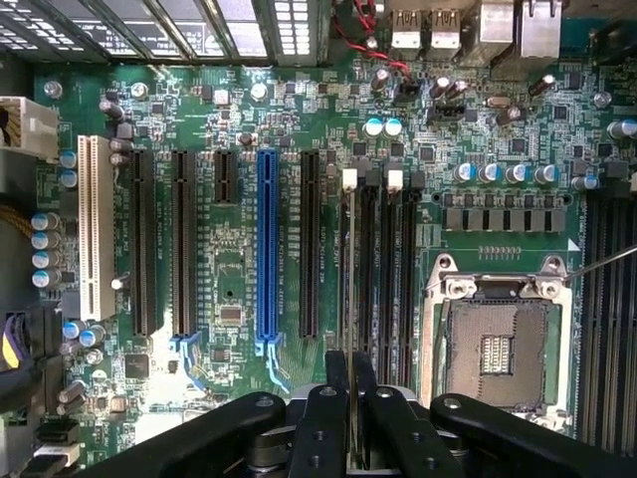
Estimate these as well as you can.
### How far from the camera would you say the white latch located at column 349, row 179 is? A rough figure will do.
That's 18 cm.

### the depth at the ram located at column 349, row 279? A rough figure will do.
Estimated at 19 cm.

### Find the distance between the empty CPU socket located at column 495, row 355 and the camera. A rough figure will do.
Approximately 20 cm.

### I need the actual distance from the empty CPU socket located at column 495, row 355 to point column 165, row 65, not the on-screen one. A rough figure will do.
Roughly 22 cm.

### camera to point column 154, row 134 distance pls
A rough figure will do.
Point column 154, row 134 sits about 19 cm away.

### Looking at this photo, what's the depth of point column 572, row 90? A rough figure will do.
About 19 cm.

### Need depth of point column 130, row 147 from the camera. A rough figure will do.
The depth is 19 cm.

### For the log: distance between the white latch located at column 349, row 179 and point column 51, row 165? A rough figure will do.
Around 15 cm.

